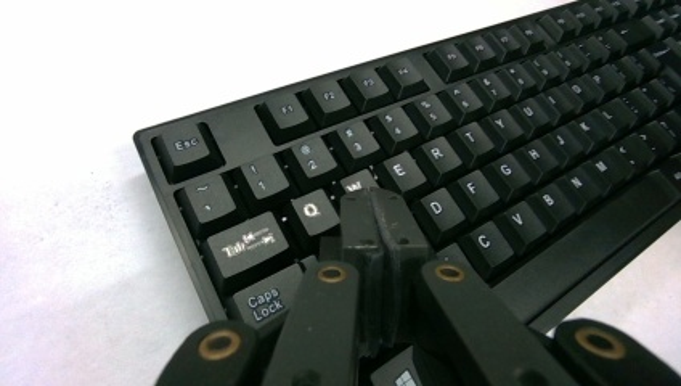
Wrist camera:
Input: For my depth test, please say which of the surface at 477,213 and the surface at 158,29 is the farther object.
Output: The farther one is the surface at 158,29.
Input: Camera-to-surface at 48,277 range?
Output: 10.7 cm.
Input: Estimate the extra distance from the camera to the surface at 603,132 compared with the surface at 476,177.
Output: It's 2.8 cm deeper.
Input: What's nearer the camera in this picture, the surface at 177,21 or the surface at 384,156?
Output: It's the surface at 384,156.
